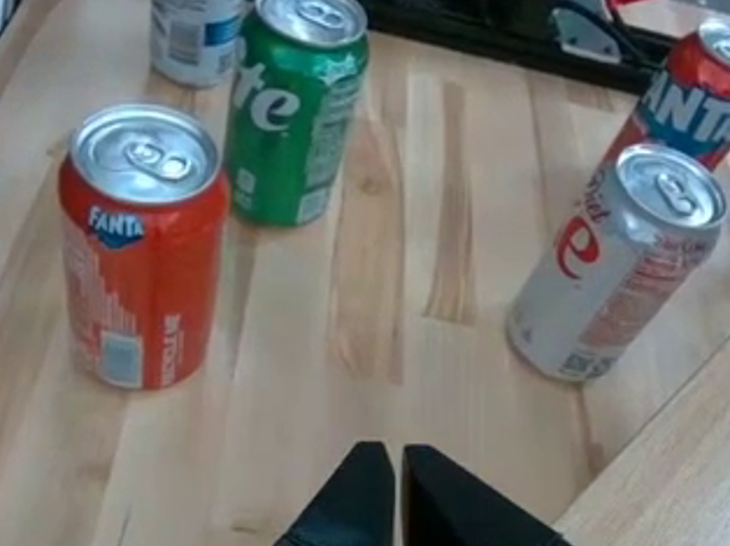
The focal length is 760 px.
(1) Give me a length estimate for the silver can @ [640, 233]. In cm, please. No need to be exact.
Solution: 13 centimetres
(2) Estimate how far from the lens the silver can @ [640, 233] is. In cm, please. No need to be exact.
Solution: 33 centimetres
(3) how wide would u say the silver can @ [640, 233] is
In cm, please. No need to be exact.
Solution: 6 centimetres
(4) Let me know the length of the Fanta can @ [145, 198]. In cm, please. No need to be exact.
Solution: 13 centimetres
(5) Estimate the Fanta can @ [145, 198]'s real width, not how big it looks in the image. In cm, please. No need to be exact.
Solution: 6 centimetres
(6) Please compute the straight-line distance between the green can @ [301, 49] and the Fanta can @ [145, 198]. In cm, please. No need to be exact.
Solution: 13 centimetres
